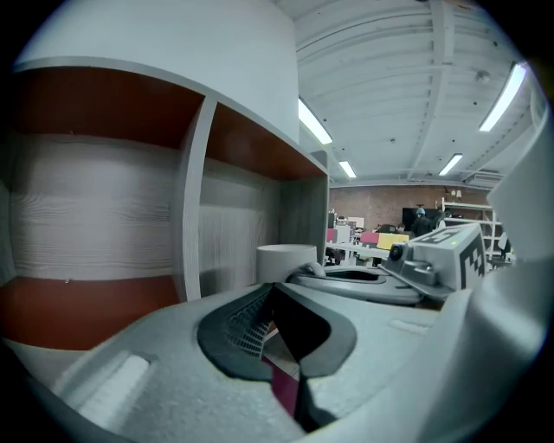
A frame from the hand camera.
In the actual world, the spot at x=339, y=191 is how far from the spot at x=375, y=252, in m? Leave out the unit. 3.163
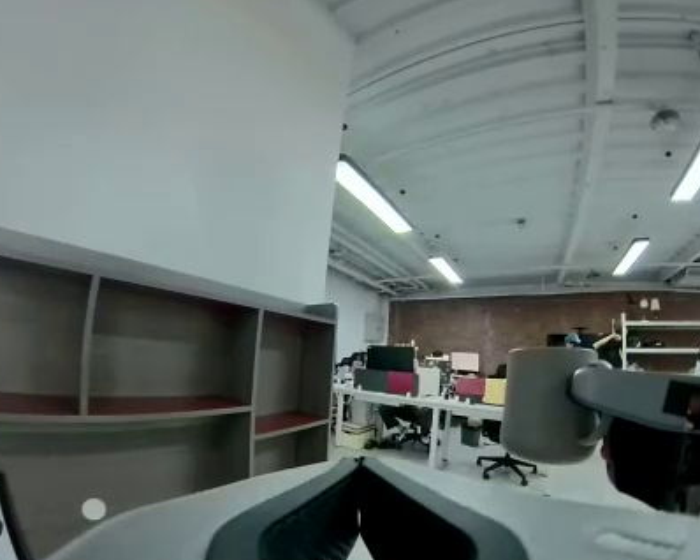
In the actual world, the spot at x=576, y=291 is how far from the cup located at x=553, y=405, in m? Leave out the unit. 5.396
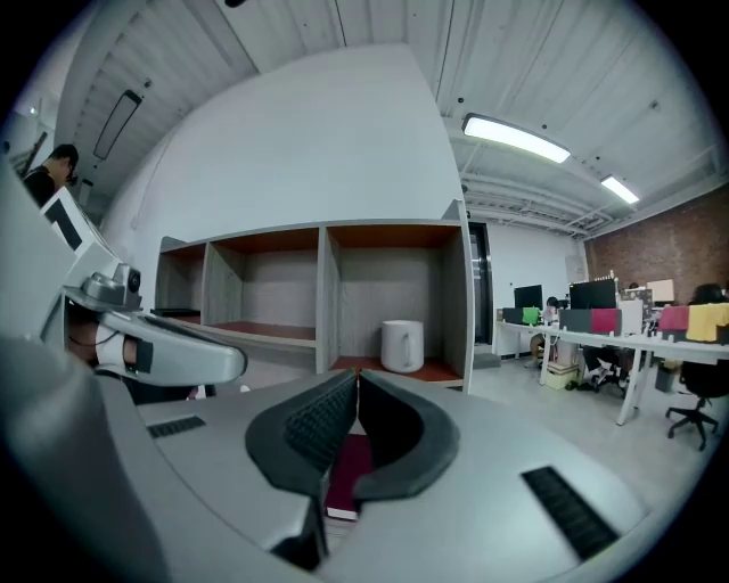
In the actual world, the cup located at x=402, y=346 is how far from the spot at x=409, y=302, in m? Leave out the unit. 0.132
